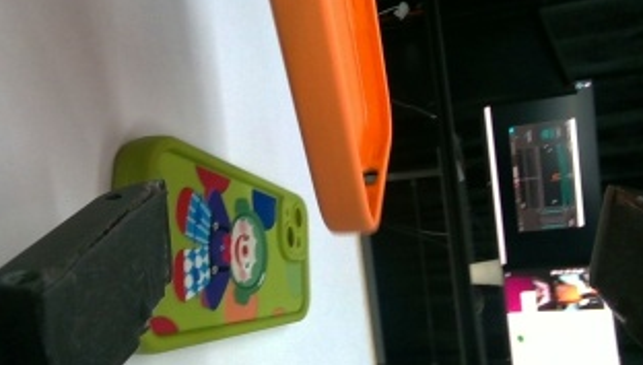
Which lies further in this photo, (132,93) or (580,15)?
(580,15)

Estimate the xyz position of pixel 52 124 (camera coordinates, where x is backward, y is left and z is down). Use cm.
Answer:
(-13.0, 7.8, -1.7)

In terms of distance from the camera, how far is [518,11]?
3.709ft

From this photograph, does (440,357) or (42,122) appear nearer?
(42,122)

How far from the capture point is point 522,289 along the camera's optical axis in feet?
4.004

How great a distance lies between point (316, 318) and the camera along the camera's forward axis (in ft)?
1.035

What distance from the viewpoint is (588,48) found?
1.287 metres

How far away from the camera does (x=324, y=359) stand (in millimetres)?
322

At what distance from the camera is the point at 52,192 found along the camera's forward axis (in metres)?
0.129

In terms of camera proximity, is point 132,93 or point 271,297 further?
point 271,297

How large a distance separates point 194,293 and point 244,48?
14.2cm

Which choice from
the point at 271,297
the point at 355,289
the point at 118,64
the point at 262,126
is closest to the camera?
the point at 118,64

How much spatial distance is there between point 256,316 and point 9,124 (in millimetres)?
134

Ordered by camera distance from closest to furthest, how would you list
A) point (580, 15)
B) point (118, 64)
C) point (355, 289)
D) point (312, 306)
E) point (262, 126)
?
point (118, 64)
point (262, 126)
point (312, 306)
point (355, 289)
point (580, 15)

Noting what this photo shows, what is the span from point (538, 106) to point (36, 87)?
3.866 ft

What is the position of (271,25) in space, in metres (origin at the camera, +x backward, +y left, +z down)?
(-0.288, 0.033, -0.102)

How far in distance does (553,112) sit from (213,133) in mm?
1100

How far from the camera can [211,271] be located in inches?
7.17

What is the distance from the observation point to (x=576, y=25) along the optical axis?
1285 millimetres

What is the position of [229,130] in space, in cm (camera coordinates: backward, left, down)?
(-22.6, 4.6, -2.6)

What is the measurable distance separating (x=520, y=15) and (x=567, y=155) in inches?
15.07

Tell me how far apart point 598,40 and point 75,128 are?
150.6cm

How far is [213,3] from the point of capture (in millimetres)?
222
